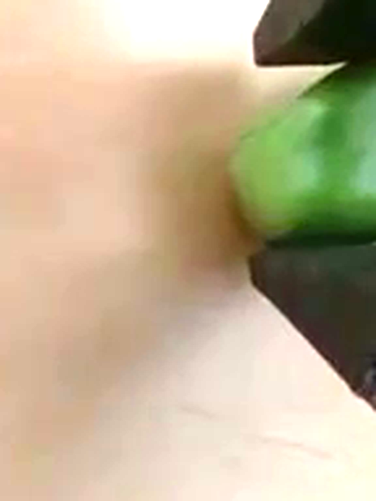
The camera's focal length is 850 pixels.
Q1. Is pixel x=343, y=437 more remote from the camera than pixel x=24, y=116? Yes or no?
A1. Yes

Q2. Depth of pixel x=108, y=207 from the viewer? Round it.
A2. 10 cm

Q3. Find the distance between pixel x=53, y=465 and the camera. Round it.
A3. 10 cm

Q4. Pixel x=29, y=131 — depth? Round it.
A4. 10 cm

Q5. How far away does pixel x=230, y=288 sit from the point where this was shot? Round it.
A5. 11 cm

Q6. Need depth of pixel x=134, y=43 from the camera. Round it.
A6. 11 cm

